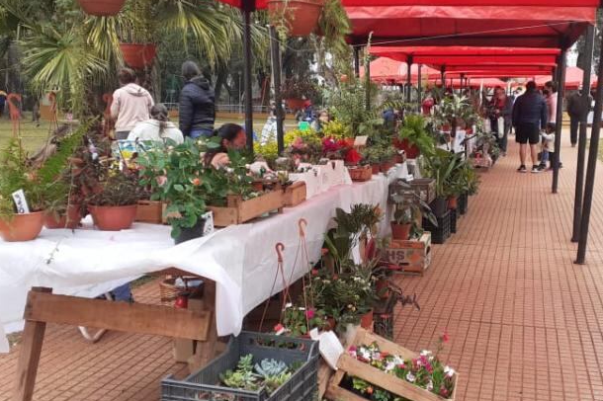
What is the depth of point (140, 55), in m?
4.562
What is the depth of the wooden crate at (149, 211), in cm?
291.6
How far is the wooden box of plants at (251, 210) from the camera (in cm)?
285.2
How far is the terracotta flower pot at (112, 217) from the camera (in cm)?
280.7
